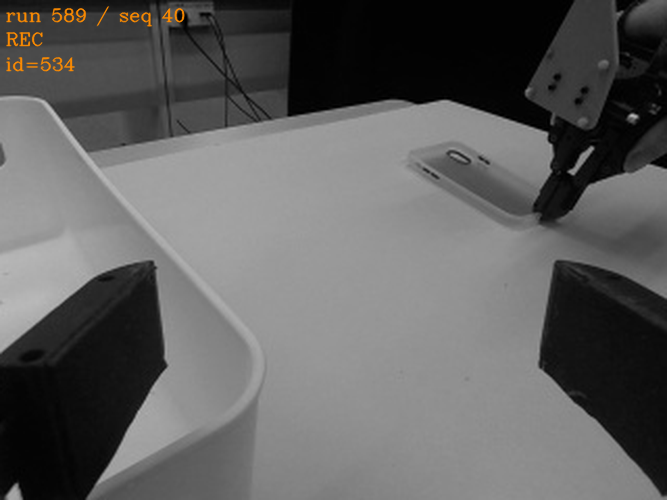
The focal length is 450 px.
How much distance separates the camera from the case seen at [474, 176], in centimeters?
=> ~45.6 cm
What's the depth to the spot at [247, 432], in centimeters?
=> ~10.7 cm
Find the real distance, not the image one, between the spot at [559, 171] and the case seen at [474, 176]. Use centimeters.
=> ~9.8 cm
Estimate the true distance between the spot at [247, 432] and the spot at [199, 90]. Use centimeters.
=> ~175.1 cm
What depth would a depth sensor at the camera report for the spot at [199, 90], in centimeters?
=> ~166.3 cm
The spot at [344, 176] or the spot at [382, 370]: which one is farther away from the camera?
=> the spot at [344, 176]
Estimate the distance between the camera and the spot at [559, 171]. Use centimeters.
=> ~36.7 cm
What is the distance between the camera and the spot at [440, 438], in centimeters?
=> ~21.1 cm
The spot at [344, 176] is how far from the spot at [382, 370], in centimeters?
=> ~24.4 cm
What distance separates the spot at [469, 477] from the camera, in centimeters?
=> ~19.6 cm
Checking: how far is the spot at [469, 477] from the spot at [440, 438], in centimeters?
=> ~2.1 cm
